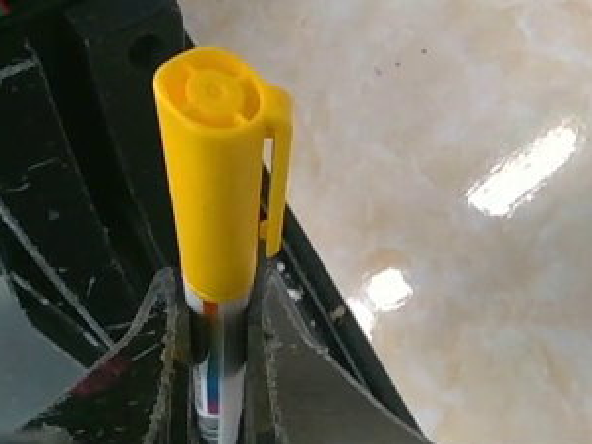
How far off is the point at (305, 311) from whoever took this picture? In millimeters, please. 419 millimeters.
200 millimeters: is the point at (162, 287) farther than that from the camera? No.
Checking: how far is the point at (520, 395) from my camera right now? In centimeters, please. The depth is 34.2 centimeters.
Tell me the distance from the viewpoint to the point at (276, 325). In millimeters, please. It's 116 millimeters away.
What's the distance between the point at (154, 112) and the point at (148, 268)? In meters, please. Looks like 0.038 meters.
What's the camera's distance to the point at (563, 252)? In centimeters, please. Estimated at 34.7 centimeters.
